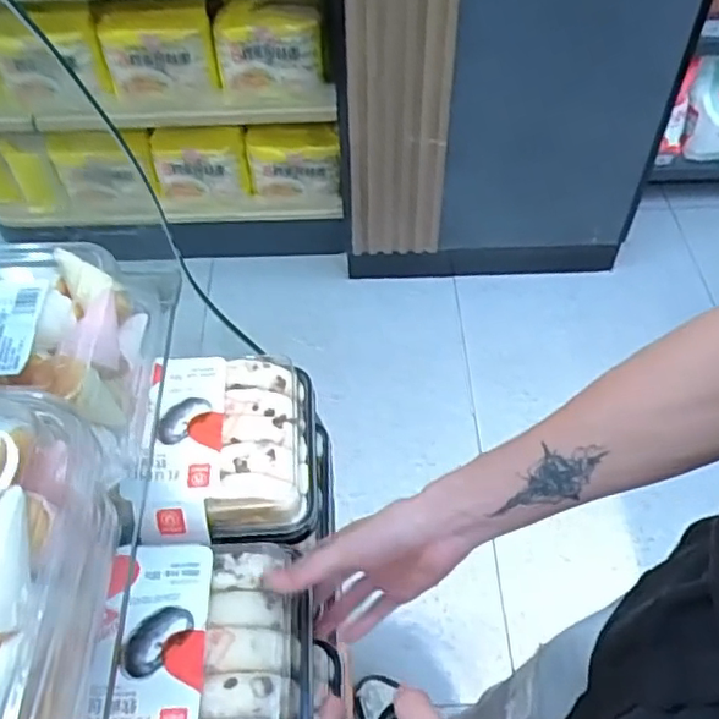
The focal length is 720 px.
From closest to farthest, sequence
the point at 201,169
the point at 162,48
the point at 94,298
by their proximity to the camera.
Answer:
the point at 94,298
the point at 162,48
the point at 201,169

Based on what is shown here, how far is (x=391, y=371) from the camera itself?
60.84 inches

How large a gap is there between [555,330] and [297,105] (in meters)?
0.759

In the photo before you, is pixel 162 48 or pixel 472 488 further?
pixel 162 48

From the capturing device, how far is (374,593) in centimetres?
53.1

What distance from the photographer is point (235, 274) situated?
1.722 meters

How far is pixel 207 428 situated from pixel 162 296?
0.354 feet

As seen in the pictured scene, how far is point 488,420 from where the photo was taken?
154.0cm

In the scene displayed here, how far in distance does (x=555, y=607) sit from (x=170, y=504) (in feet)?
2.940

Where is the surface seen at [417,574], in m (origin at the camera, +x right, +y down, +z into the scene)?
(0.038, 0.142, 0.478)

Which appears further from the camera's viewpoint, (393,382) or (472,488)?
(393,382)

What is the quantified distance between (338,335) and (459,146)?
47.5 centimetres

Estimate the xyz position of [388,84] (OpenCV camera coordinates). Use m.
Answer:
(0.053, -0.503, 1.323)

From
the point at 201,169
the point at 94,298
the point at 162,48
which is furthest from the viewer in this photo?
the point at 201,169

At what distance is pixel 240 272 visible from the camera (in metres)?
1.726

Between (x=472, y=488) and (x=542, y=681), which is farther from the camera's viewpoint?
(x=542, y=681)

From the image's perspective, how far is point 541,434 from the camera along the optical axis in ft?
1.405

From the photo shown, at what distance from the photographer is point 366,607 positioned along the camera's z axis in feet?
1.744

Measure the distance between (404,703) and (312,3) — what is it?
1.336 meters

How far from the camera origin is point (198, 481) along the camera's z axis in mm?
527

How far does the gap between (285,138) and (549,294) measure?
2.314 feet

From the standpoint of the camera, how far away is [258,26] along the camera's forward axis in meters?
1.426

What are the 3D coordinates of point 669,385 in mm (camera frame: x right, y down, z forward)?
(164, 14, 381)
